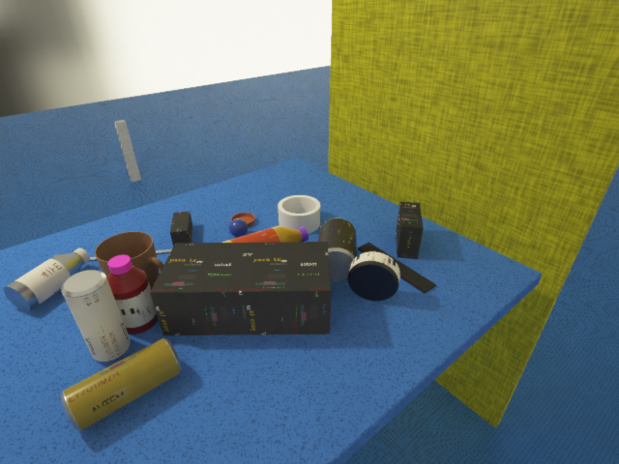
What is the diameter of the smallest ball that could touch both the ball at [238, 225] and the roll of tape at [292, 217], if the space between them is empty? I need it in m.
About 0.07m
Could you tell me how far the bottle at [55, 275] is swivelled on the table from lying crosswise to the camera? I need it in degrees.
About 69 deg
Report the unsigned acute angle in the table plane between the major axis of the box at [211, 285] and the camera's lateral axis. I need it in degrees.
About 0 deg
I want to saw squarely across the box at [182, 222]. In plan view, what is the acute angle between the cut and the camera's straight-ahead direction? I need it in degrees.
About 78 deg
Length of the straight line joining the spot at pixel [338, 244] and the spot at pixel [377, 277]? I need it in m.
About 0.09m
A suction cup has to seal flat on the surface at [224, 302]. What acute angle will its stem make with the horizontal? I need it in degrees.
About 0 deg
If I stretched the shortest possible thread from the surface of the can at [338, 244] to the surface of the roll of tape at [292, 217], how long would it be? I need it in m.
About 0.06m
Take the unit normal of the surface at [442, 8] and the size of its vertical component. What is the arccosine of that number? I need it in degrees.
About 90 deg
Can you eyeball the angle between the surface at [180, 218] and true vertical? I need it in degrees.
About 90 deg
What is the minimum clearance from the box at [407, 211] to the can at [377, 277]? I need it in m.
About 0.11m
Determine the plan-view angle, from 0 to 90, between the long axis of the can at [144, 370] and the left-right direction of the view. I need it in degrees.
About 40 deg
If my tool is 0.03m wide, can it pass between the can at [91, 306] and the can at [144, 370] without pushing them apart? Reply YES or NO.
YES
